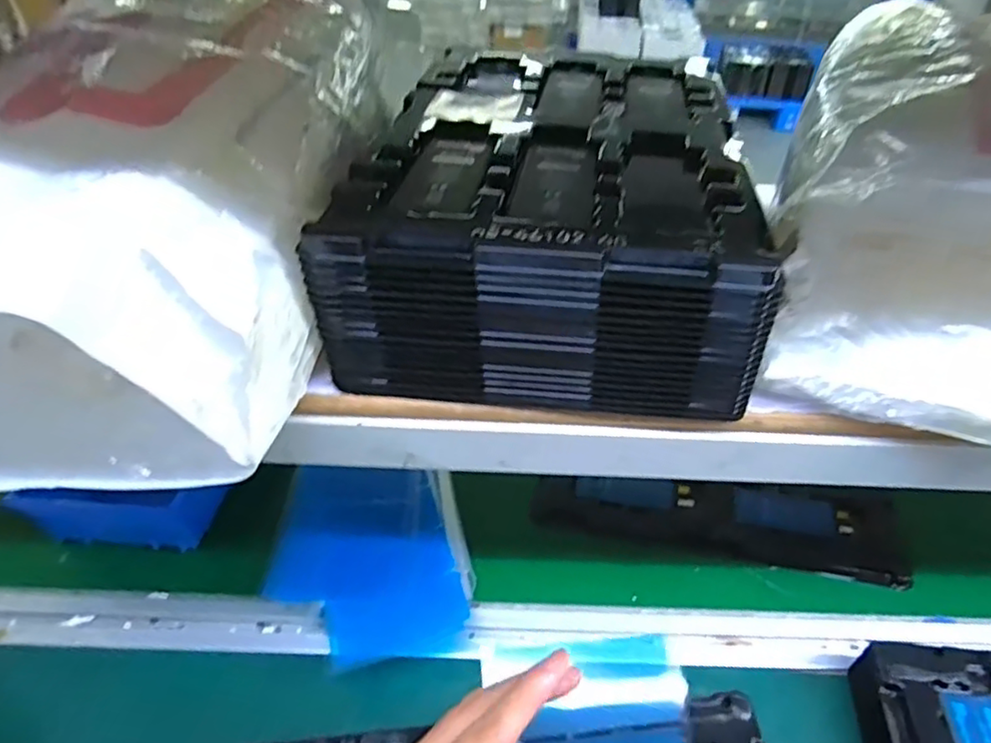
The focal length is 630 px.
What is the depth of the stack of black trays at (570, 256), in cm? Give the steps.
Edges: (298, 256), (781, 256)
Physical size ≈ 33.2 cm
Apparent size = 781 - 298 = 483 px
Distance from the camera = focal length × physical size / apparent size = 630 × 33.2 / 483 = 43.3 cm
